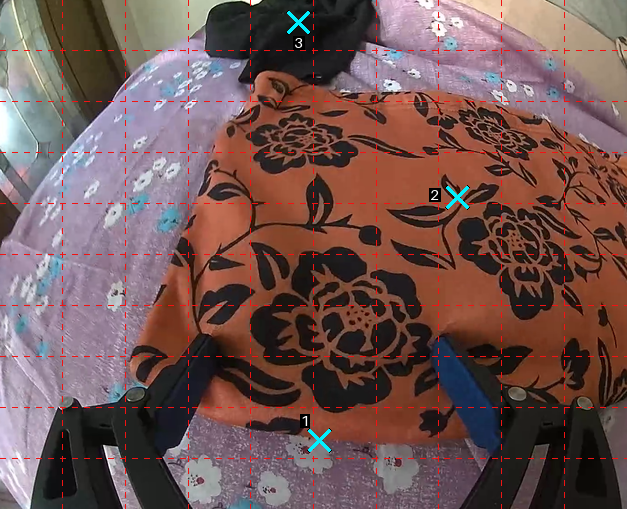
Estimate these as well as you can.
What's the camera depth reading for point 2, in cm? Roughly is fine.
approximately 14 cm

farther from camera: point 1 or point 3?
point 3

